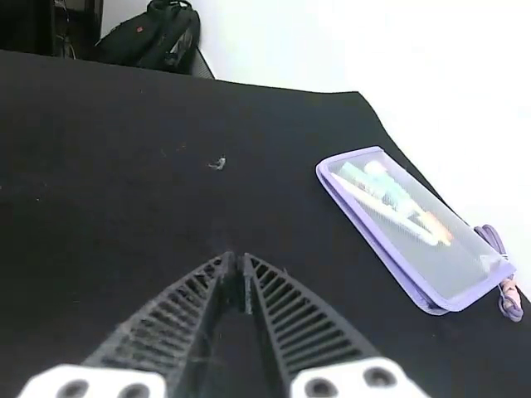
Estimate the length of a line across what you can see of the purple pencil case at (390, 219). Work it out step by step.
Actual size ≈ 20.5 cm
Edge pixels: (323, 161), (480, 297)
Apparent size = √((480 − 323)² + (297 − 161)²) = 208 px
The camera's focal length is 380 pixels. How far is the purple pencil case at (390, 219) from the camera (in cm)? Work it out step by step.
Depth = focal length × actual size / apparent size = 380 × 20.5 / 208 = 37.5 cm
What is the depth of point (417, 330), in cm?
32.1
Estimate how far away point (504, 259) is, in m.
0.40
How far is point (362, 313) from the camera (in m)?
0.31
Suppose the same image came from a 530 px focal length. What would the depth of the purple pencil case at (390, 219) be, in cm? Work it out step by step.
Depth = focal length × actual size / apparent size = 530 × 20.5 / 208 = 52.2 cm
